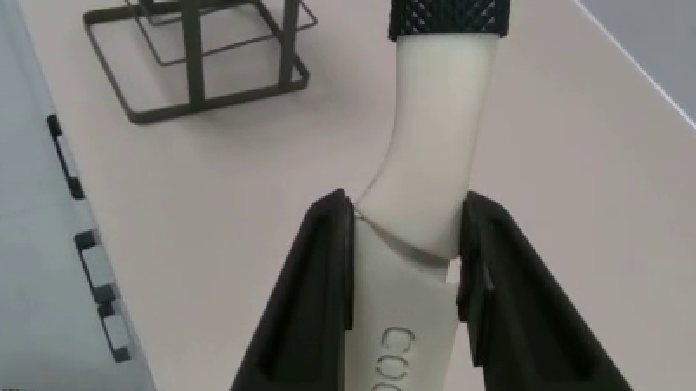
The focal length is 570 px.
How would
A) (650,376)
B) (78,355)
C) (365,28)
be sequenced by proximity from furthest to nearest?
1. (78,355)
2. (365,28)
3. (650,376)

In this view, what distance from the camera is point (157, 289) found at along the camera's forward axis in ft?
1.10

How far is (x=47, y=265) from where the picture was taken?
3.616ft

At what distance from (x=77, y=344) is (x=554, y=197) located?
0.92 meters

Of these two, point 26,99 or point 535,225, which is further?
point 26,99

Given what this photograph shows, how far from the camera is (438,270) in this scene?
0.12 metres

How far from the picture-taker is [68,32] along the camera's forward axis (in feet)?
1.43

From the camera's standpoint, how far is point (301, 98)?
1.421ft

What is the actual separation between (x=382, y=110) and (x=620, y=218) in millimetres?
197

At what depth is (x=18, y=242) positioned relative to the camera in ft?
3.69

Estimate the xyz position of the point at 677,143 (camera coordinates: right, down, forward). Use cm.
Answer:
(27.9, -4.4, 47.2)

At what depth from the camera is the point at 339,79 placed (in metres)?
0.45

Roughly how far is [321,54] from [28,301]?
88.4 centimetres

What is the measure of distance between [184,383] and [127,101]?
0.21m

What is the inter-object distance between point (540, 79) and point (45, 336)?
961 millimetres

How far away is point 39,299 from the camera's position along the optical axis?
106.4 cm

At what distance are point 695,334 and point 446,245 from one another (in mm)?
343

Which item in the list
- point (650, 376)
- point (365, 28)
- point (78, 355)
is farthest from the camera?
point (78, 355)

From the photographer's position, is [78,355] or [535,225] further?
[78,355]

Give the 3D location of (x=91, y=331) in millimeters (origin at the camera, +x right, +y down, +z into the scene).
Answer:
(-469, 249, 1039)

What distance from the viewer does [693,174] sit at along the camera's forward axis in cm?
45.6

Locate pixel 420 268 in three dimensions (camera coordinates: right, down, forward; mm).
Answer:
(16, 16, 120)

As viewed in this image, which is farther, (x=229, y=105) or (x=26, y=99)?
(x=26, y=99)
